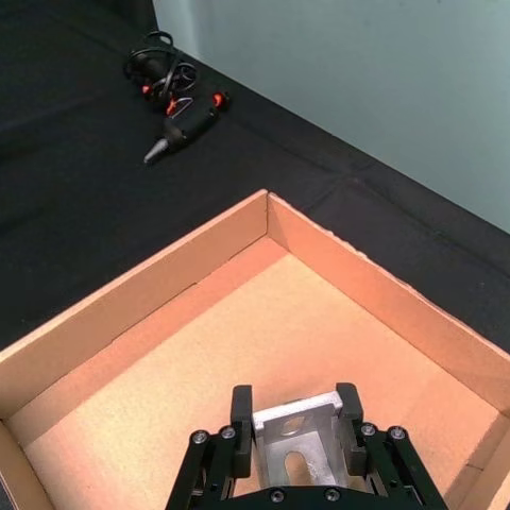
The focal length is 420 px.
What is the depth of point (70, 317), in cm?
21.6
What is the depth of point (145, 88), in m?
0.395
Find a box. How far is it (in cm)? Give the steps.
Location: (85, 411)
Edge pixels: (2, 350), (502, 350)
Size in the image = 502 - 2 = 500 px
Real size ≈ 24.6 cm
Depth = focal length · real size / size in the image = 420 · 24.6 / 500 = 20.7 cm
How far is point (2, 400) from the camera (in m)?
0.211
